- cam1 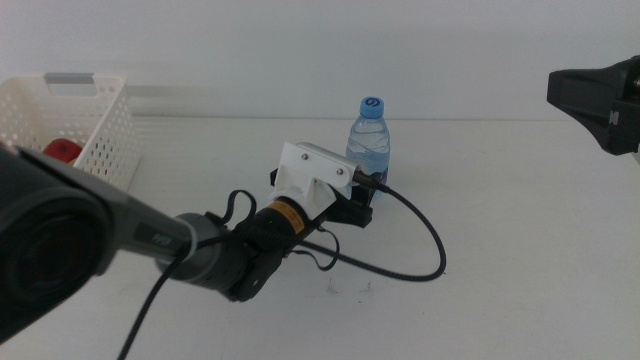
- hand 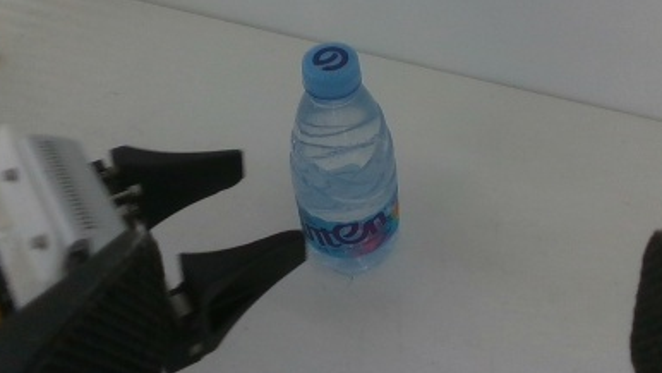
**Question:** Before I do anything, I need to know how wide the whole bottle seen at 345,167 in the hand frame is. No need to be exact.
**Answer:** 6 centimetres or so.

